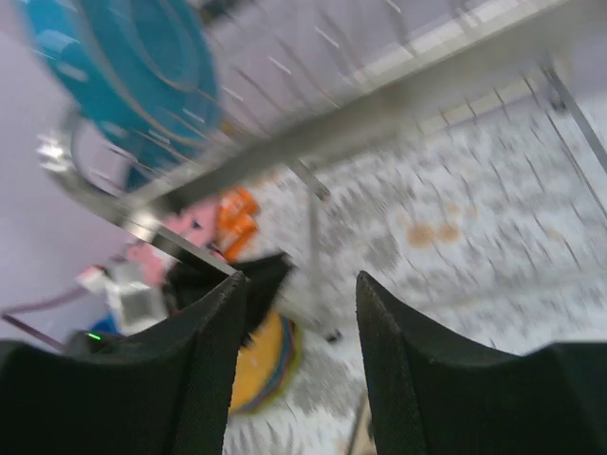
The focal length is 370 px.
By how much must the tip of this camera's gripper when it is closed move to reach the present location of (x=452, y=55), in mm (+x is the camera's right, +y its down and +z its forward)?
(72, -102, 25)

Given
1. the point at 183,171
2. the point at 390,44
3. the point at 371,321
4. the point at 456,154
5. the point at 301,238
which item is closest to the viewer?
the point at 371,321

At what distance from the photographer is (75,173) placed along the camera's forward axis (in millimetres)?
255

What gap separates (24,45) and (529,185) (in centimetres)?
89.5

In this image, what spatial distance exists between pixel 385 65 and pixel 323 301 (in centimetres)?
44.0

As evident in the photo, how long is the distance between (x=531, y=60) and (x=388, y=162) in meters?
0.47

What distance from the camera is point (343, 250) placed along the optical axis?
1.978 ft

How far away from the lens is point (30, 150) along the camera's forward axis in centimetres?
69.4

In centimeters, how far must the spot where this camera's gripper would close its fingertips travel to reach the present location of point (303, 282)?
47.2

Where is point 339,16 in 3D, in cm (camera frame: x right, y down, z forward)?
(4.8, -29.3, 50.3)

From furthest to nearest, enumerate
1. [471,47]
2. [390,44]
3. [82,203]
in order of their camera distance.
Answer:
[390,44]
[82,203]
[471,47]

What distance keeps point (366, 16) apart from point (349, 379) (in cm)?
48.8

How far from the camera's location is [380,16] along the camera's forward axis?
0.49 meters

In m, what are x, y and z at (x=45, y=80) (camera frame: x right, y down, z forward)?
(-0.503, -0.296, 0.718)

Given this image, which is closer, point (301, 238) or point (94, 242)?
point (301, 238)

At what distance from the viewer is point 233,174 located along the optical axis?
235mm

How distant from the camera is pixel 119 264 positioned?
317 mm

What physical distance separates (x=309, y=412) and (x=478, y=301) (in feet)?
0.88

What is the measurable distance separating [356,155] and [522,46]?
1.562 ft

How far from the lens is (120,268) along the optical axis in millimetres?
313

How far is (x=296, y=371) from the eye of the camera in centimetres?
54.6

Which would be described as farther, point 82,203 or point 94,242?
point 94,242

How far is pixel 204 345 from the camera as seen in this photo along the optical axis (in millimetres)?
93

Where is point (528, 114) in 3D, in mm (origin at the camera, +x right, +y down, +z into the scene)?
(328, -171, 538)

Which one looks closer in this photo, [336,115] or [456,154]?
[336,115]

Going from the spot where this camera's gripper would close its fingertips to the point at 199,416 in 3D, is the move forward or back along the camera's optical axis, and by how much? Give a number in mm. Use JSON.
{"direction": "back", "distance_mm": 60}

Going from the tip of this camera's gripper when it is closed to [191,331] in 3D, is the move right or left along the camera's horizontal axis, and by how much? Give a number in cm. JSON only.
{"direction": "left", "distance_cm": 2.5}
